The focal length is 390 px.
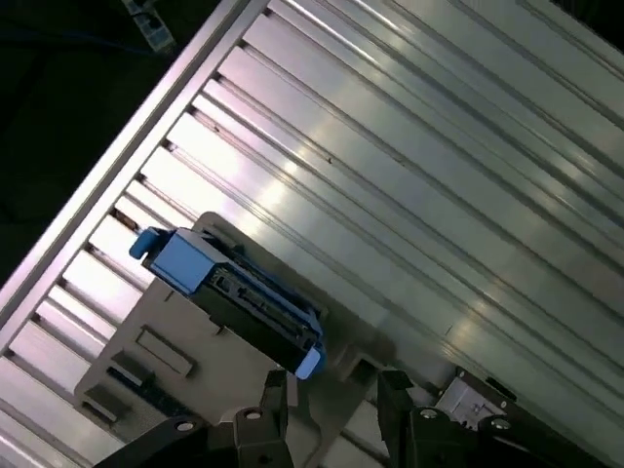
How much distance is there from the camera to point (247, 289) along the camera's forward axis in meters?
0.208

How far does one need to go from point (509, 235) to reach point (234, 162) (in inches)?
10.71

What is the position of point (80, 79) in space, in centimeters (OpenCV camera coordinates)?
(-72.0, -49.9, 120.3)

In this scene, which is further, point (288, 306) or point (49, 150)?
point (49, 150)

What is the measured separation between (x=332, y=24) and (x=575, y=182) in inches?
11.12

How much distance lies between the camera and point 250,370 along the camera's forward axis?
34.8 cm

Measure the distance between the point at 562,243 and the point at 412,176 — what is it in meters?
0.159

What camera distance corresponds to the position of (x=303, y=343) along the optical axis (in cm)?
20.4

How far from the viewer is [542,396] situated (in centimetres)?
36.5

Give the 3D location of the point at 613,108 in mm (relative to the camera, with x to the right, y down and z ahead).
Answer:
(298, -127, 375)

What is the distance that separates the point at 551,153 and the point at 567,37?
118 millimetres

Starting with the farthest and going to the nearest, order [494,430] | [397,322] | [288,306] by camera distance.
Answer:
1. [397,322]
2. [288,306]
3. [494,430]

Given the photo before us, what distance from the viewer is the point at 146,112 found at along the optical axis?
0.361 meters

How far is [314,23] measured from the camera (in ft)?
1.223

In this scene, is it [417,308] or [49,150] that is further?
[49,150]

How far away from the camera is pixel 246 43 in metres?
0.371

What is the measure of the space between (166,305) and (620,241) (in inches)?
17.18

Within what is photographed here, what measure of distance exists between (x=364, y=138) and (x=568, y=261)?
231 millimetres

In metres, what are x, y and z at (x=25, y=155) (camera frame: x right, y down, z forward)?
(-0.885, -0.258, 1.193)

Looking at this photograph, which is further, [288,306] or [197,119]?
[197,119]

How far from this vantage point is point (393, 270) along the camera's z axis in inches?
14.37

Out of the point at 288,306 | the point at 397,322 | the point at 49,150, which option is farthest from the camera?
the point at 49,150

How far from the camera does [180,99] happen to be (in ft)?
1.192
